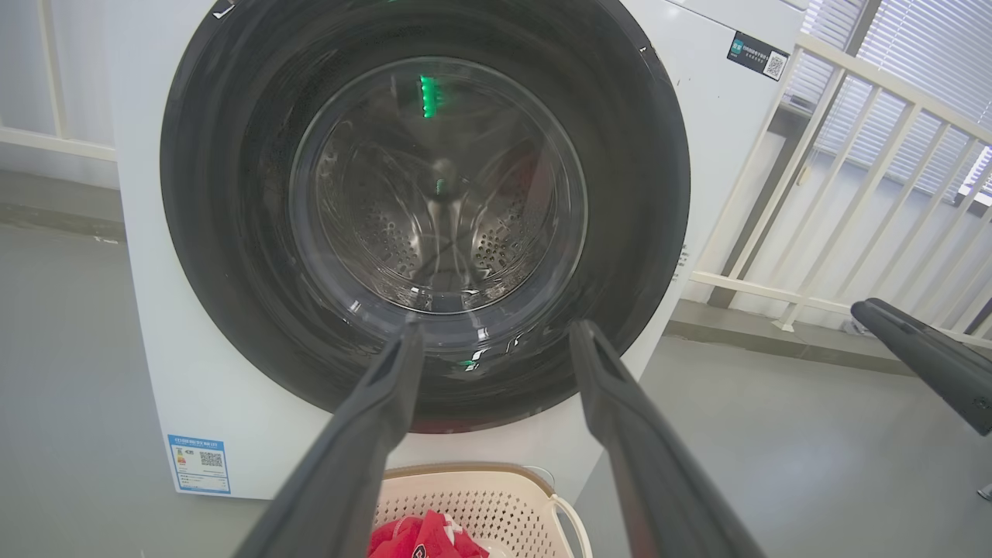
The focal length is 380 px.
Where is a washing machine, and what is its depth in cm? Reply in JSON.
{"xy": [449, 163], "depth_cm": 38.7}
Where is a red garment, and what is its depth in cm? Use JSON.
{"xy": [411, 537], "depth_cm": 42.8}
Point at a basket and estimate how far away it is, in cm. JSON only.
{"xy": [494, 497], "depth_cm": 52.6}
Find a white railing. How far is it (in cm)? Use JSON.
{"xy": [828, 295], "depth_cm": 154.7}
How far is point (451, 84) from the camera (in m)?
0.33
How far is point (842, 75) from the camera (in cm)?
119.7
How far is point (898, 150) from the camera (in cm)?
130.0
